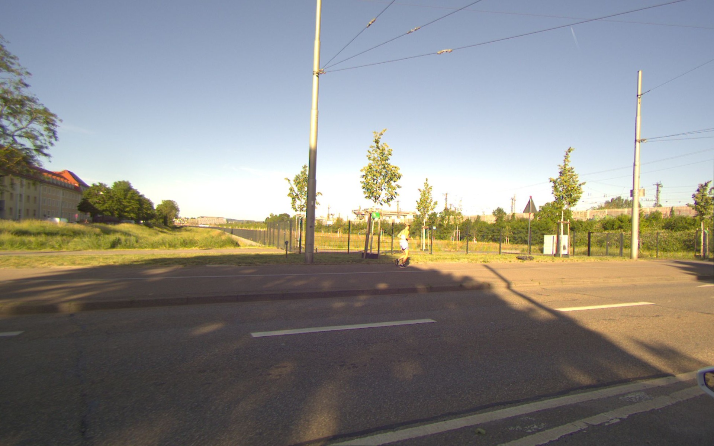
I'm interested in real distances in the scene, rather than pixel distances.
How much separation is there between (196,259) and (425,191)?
23.4 metres

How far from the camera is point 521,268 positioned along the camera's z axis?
1327cm

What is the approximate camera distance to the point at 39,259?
32.1 ft

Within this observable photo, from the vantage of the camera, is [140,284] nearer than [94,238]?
Yes

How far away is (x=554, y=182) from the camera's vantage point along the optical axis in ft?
67.3

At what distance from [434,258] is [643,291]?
705 centimetres

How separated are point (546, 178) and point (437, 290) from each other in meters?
15.4

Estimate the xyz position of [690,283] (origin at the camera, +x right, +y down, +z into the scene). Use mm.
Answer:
(10907, 1843, 12068)

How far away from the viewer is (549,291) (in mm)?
9480

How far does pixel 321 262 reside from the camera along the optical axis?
12433 mm

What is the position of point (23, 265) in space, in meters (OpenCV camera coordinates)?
(-8.11, 0.93, 8.85)

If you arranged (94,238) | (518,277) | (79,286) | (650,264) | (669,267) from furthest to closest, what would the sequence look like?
1. (94,238)
2. (650,264)
3. (669,267)
4. (518,277)
5. (79,286)

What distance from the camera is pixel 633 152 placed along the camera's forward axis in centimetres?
2060

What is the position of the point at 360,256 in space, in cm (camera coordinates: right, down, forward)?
(2, 114, 1407)

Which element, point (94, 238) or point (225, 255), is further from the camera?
point (94, 238)

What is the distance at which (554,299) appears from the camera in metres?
8.13

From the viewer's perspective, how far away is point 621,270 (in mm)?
14393

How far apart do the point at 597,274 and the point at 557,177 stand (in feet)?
29.9

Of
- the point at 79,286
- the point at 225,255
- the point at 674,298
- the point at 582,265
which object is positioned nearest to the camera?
the point at 79,286

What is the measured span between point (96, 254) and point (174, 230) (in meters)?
12.1

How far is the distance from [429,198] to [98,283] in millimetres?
27040

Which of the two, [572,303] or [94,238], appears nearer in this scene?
[572,303]

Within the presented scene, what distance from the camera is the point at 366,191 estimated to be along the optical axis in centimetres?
1587
